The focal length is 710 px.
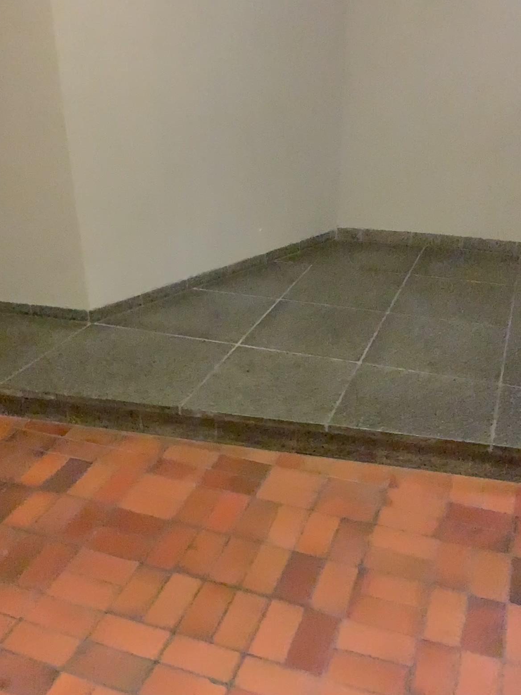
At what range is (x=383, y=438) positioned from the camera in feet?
8.21

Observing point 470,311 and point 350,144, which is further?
point 350,144

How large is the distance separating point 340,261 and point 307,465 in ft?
6.24

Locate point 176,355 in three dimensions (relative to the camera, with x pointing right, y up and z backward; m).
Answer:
(-0.36, -0.03, -3.03)

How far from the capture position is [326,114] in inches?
164

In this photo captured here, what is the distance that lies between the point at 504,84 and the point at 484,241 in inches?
34.9

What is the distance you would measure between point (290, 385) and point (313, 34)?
7.11ft

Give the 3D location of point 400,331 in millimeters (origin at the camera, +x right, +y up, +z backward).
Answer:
(639, 72, -3257)

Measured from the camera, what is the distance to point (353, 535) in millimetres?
2203

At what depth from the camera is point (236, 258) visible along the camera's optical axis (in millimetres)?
3982

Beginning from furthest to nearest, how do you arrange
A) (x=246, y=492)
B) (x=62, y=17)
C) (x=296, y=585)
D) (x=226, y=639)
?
1. (x=62, y=17)
2. (x=246, y=492)
3. (x=296, y=585)
4. (x=226, y=639)

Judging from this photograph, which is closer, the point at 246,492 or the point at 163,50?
the point at 246,492

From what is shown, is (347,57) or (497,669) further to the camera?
(347,57)

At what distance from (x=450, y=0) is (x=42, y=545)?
3.43m

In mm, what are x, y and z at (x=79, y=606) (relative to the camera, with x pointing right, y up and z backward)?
(-498, -711, -1926)

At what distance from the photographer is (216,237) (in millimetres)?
3815

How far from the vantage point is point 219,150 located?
3.66m

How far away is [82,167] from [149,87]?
0.49m

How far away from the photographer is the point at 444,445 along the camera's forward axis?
2.47 metres

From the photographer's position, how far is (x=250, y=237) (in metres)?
4.02

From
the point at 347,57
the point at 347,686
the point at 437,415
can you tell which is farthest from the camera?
the point at 347,57

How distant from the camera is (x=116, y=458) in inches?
102

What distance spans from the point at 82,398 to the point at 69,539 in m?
0.69
